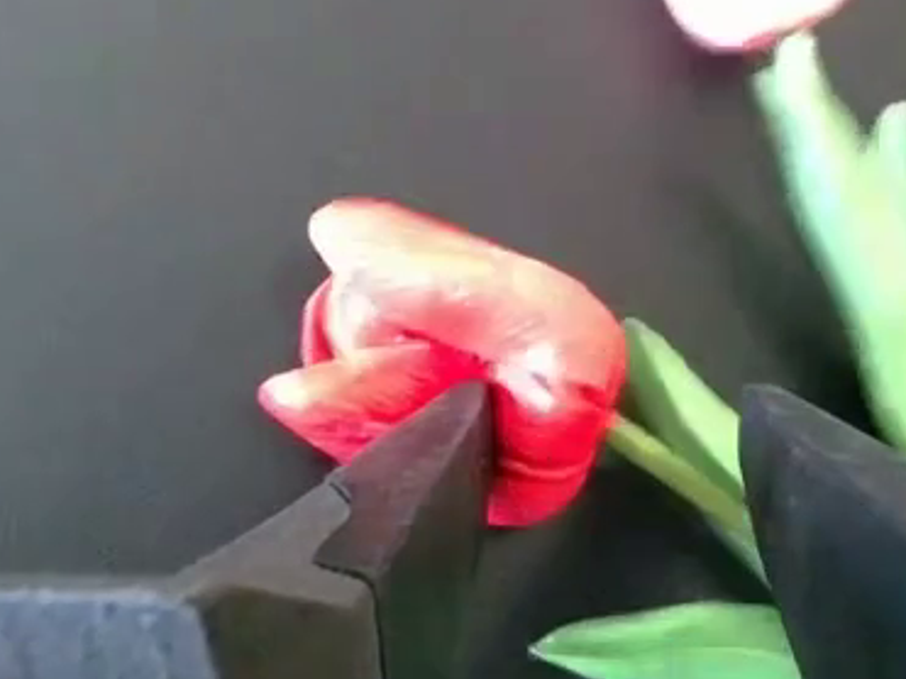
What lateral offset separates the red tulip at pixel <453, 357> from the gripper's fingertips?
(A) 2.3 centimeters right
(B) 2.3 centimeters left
B

